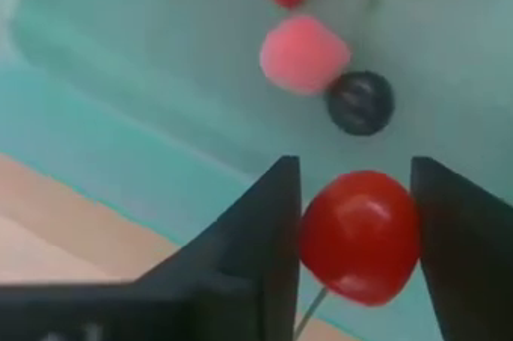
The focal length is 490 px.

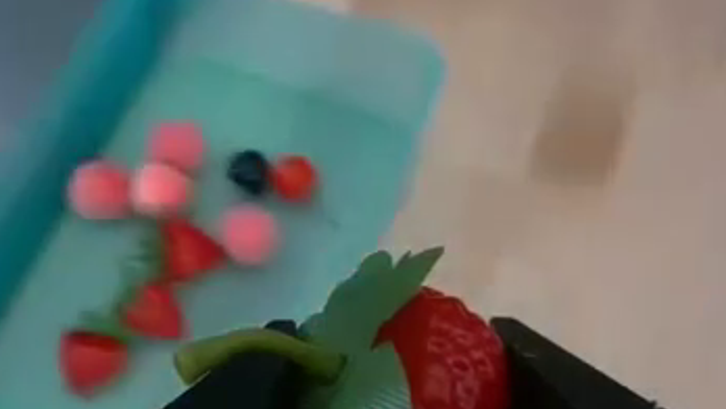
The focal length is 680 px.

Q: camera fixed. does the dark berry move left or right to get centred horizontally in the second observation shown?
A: right
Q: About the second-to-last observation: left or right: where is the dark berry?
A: right
